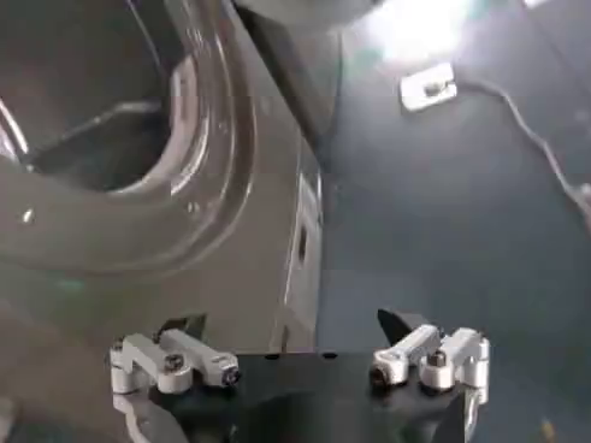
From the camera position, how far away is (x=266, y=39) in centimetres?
73.9

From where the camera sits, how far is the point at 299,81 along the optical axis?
2.592ft

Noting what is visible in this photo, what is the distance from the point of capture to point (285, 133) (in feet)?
2.264

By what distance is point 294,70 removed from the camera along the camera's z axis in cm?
78.3
